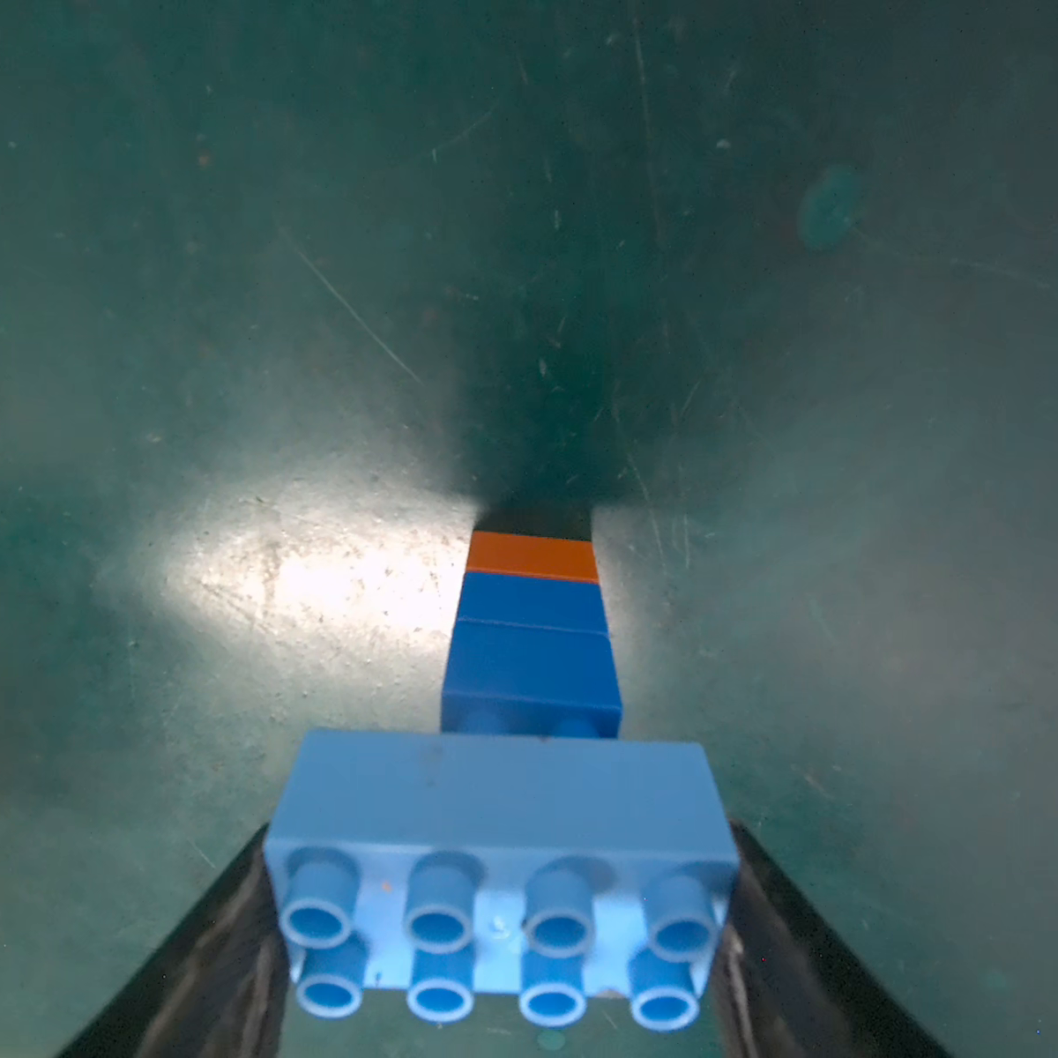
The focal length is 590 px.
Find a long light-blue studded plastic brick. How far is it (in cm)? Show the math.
Pixel: (484, 865)
Opposite edges: (270, 870), (729, 889)
Apparent size = √((729 - 270)² + (889 - 870)²) = 459 px
True size ≈ 6.2 cm
Distance = focal length · true size / apparent size = 590 · 6.2 / 459 = 8.0 cm
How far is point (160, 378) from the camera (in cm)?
14.7
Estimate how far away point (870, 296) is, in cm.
13.2
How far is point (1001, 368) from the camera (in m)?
0.14
